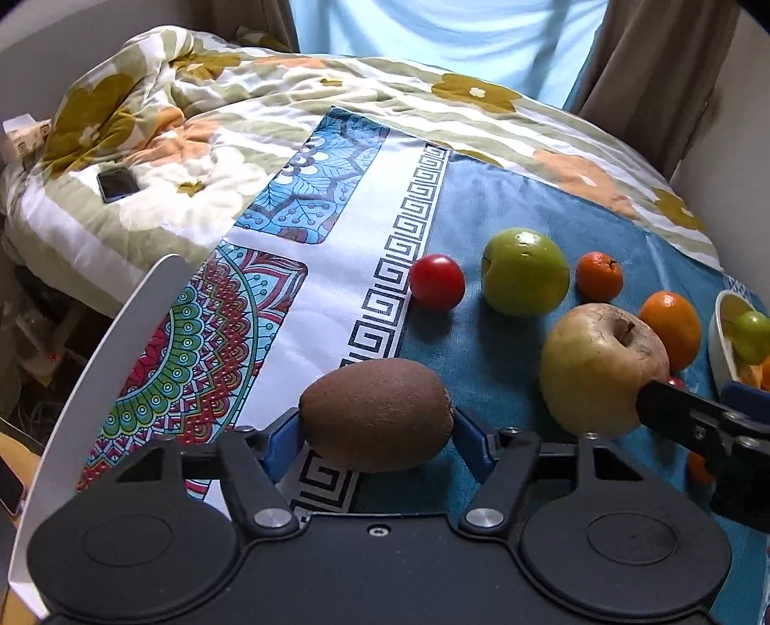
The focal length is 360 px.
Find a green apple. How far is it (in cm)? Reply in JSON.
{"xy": [525, 269], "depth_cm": 18.2}
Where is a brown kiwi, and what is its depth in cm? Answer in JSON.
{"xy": [378, 415], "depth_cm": 12.6}
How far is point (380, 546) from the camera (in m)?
0.056
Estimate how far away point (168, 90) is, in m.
0.636
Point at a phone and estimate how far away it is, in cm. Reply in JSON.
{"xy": [116, 183], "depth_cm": 52.9}
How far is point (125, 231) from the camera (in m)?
0.452
